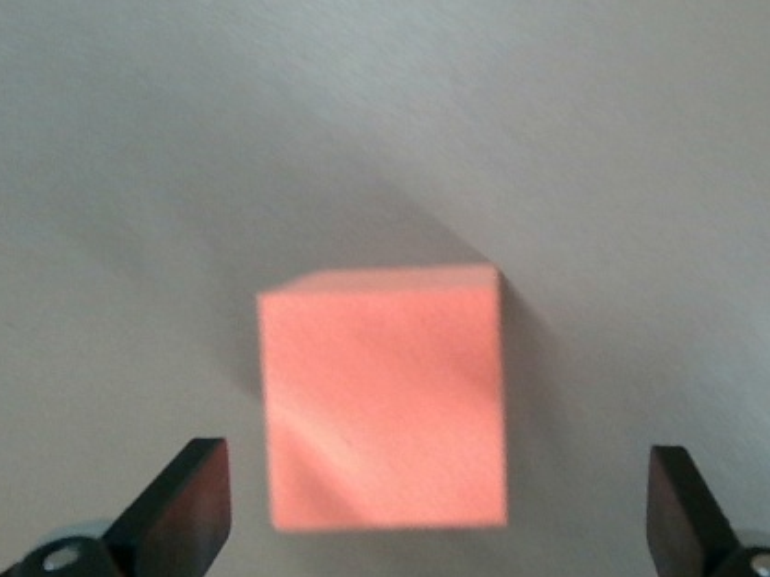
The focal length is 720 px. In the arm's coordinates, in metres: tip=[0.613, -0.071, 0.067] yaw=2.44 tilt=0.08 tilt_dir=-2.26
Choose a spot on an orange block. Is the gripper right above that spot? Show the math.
Orange block: pixel (382, 373)
Spot straight below the gripper: (443, 461)
Gap right in the image ≈ -0.015 m
Gap up in the image ≈ 0.023 m
Image right, in the arm's axes = (cos(yaw), sin(yaw)) = (cos(2.44), sin(2.44)) = (-0.764, 0.645)
Image up, in the arm's axes = (-sin(yaw), cos(yaw)) = (-0.645, -0.764)
Move = gap right × image right + gap up × image up = -0.015 × (-0.764, 0.645) + 0.023 × (-0.645, -0.764) = (-0.003, -0.027) m
Target = tip + move = (0.613, -0.071) + (-0.003, -0.027) = (0.610, -0.098) m
Distance to move = √((-0.003)² + (-0.027)²) = 0.027 m
Lined up (within 0.02 m)? 0.027 ≥ 0.02, so no
